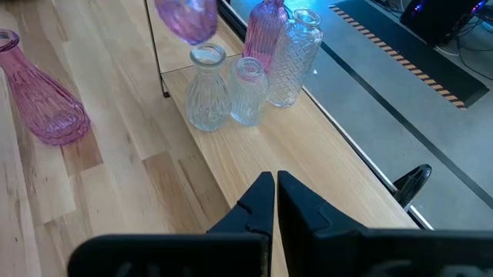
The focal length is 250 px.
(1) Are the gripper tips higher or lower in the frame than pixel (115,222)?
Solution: higher
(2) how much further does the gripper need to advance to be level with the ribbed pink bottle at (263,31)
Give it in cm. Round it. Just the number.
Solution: 29
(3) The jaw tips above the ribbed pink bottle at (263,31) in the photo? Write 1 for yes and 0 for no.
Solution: 0
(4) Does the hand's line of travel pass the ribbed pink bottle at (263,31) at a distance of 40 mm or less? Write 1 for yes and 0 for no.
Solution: 0
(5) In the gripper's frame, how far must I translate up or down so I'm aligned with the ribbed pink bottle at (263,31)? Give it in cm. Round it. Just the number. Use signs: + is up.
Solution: 7
